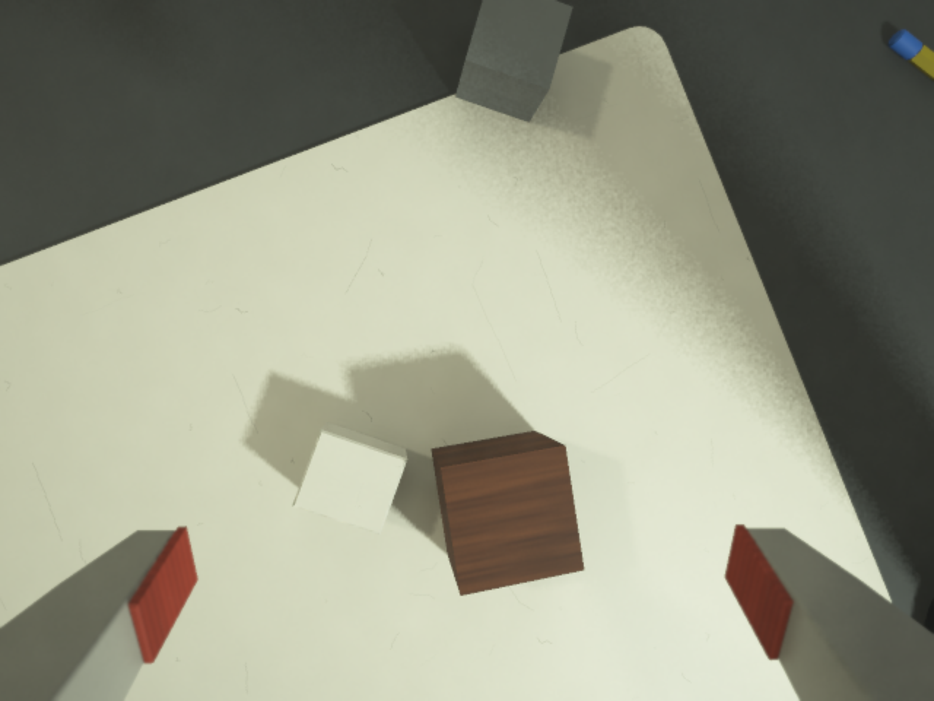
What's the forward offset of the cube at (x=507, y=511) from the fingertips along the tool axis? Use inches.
4.0
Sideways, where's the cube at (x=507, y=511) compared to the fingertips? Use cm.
right: 1.7
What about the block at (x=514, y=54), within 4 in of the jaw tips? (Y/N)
N
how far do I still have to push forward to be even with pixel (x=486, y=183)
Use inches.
8.0
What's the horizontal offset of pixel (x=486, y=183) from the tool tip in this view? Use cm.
right: 1.2
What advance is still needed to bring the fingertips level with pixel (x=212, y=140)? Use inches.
7.8
